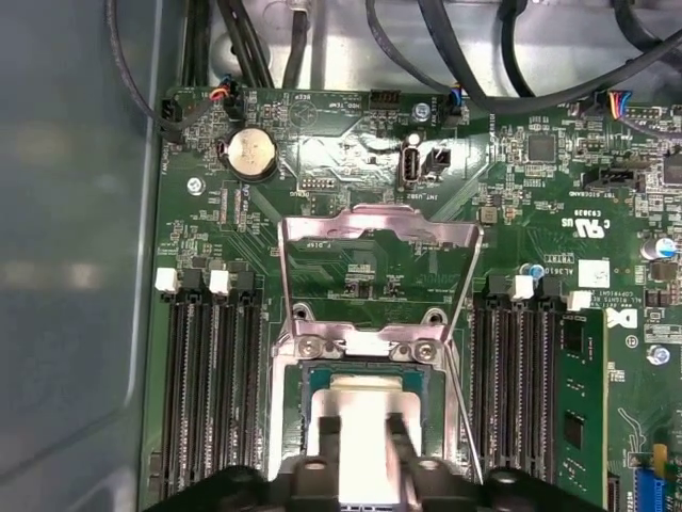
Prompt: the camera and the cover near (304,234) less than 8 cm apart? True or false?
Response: False

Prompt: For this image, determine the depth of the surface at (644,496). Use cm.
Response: 16.6 cm

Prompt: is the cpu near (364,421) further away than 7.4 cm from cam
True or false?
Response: True

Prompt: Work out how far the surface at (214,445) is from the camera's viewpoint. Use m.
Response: 0.169 m

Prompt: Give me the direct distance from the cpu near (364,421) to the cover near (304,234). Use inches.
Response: 3.2 in

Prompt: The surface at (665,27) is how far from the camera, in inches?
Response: 7.8 in

